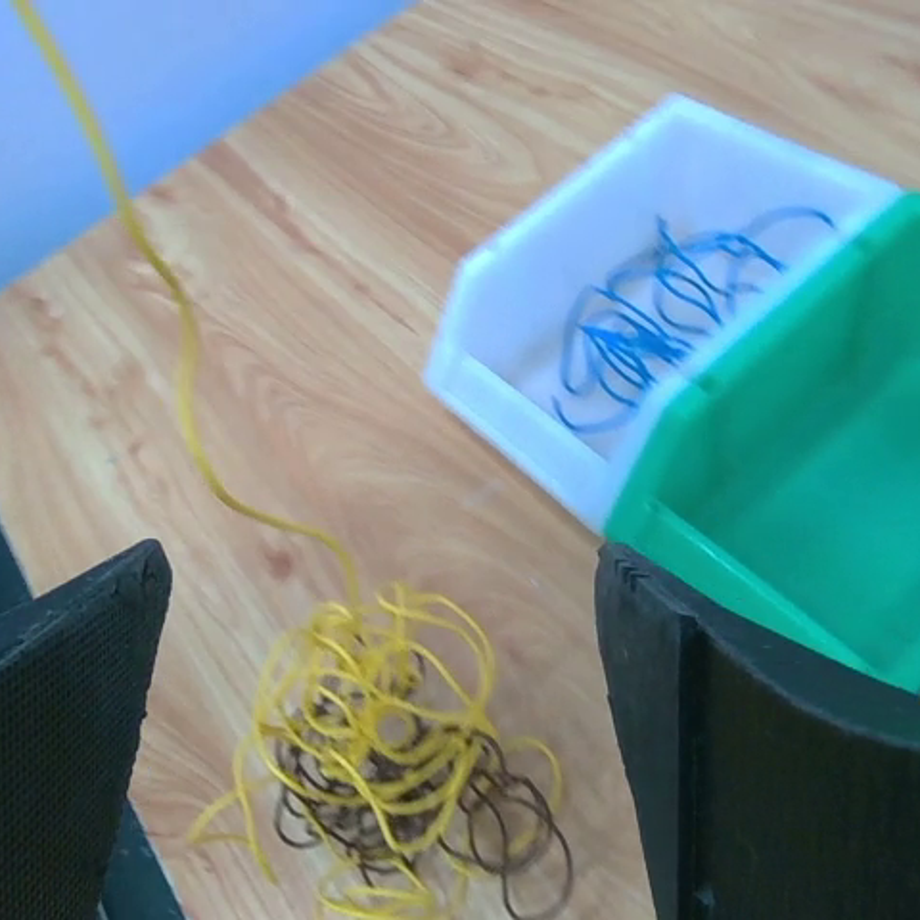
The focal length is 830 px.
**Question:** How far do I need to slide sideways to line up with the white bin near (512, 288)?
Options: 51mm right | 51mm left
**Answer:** 51mm right

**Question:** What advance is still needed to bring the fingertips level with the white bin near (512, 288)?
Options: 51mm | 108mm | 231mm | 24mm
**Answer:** 231mm

